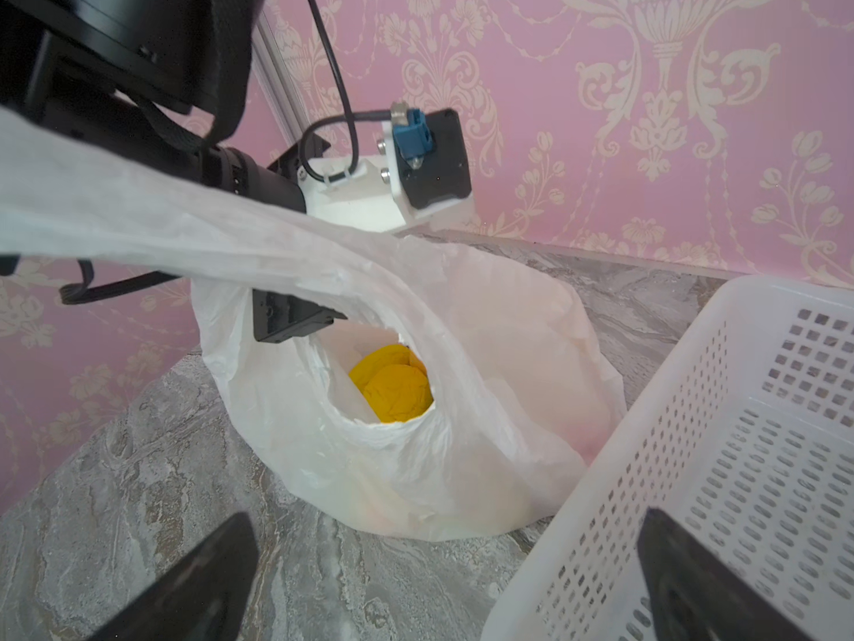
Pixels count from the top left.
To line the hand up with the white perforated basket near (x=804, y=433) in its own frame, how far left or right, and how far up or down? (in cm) The gripper should go 29.9 cm to the right and 14.1 cm down.
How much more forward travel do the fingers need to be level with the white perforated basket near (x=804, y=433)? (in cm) Estimated 17.8 cm.
